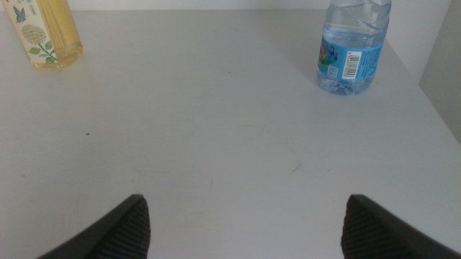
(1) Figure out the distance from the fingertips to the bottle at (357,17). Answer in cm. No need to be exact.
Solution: 27 cm
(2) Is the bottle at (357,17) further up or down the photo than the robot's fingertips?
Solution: up
